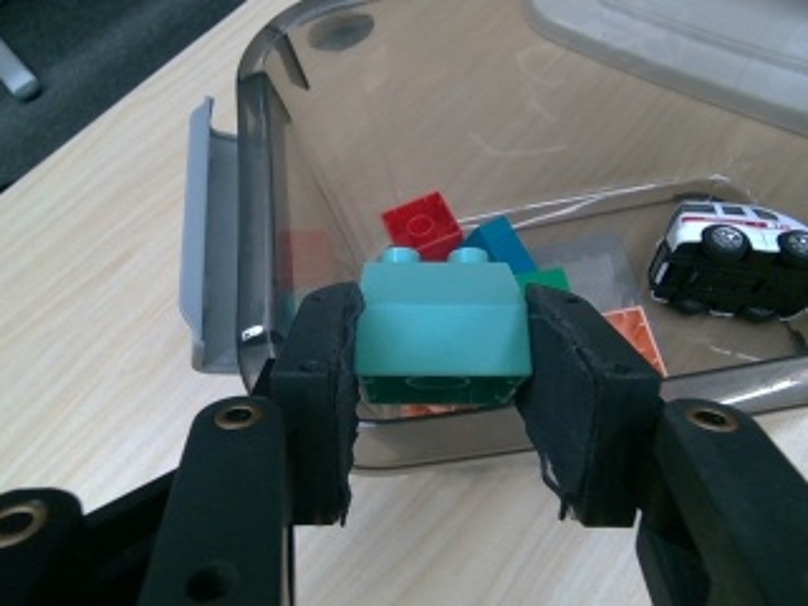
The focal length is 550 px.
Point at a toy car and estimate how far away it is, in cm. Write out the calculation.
Position in the image: (746, 263)
Edges: (733, 314), (756, 208)
Apparent span = √((756 − 733)² + (314 − 208)²) = 108 px
Physical span ≈ 4.6 cm
Depth = focal length × physical span / apparent span = 550 × 4.6 / 108 = 23.4 cm
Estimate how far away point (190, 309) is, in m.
0.141
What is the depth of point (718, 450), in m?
0.062
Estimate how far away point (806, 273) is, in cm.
21.3
